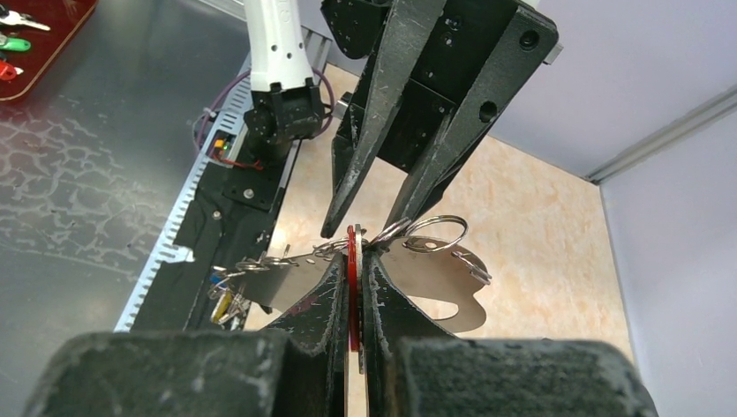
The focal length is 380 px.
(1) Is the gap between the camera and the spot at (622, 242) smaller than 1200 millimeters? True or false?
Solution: True
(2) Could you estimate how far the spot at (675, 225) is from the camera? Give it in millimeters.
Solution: About 747 millimeters
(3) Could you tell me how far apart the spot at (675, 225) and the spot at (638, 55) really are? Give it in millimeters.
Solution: About 340 millimeters
